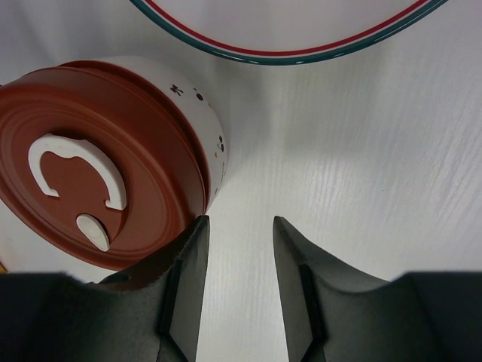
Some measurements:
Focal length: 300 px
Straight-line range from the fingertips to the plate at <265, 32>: 9 centimetres.
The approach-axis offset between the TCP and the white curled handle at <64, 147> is 1 centimetre.
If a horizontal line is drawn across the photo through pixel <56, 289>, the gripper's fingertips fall above it.
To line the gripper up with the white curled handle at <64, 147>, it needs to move 8 centimetres to the left.
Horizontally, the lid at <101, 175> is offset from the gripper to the left.
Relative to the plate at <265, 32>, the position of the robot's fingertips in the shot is lower.
